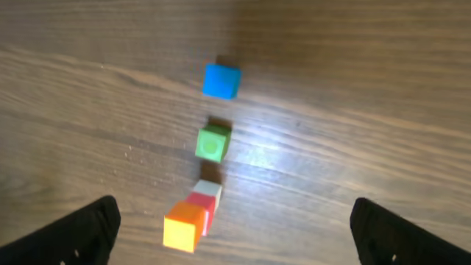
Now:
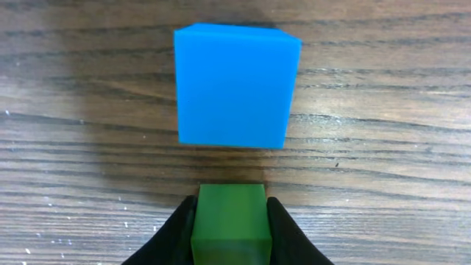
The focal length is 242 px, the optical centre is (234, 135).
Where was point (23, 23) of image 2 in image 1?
[167, 58]
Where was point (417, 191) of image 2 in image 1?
[297, 145]
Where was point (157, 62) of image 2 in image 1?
[202, 74]
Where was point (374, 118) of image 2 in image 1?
[275, 106]
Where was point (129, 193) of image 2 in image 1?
[180, 123]
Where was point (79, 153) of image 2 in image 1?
[167, 103]
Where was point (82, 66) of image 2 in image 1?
[179, 72]
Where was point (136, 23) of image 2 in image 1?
[199, 62]
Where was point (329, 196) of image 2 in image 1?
[259, 140]
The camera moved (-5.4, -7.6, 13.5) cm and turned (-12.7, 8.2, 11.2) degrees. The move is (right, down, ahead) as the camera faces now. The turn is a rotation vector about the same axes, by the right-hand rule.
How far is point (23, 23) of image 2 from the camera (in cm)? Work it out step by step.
Same point in image 1: (167, 58)
Lens distortion: small
With the camera's turn undone = (167, 58) rotated by (12.7, -8.2, -11.2) degrees = (97, 8)
Disparity in x = 97 - 23 = 74 px
Pixels from centre = 97 - 234 = -137 px
Depth = (focal length * move right - pixels from centre * move ahead) / disparity = (242 * (-5.4) - (-137) * 13.5) / 74 = (-1306.8 - (-1849.5)) / 74 = 542.7 / 74 = 7.3 cm
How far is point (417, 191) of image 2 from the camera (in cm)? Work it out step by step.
Same point in image 1: (297, 145)
Lens distortion: small
With the camera's turn undone = (297, 145) rotated by (12.7, -8.2, -11.2) degrees = (258, 82)
Disparity in x = 258 - 417 = -159 px
Pixels from centre = 258 - 234 = 24 px
Depth = (focal length * move right - pixels from centre * move ahead) / disparity = (242 * (-5.4) - 24 * 13.5) / (-159) = (-1306.8 - 324) / (-159) = -1630.8 / (-159) = 10.3 cm
